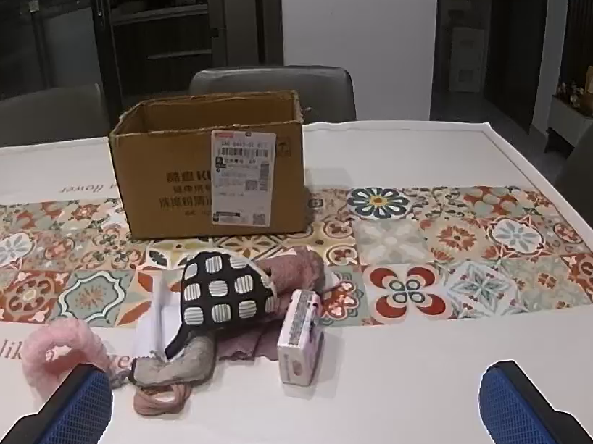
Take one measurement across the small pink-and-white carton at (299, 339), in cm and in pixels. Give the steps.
Physical span ≈ 8.8 cm
Opposite edges: (289, 386), (311, 290)
Span in the image = √((311 - 289)² + (386 - 290)²) = 98 px
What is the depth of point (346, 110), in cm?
92.7
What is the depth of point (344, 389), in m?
0.378
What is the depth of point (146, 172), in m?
0.519
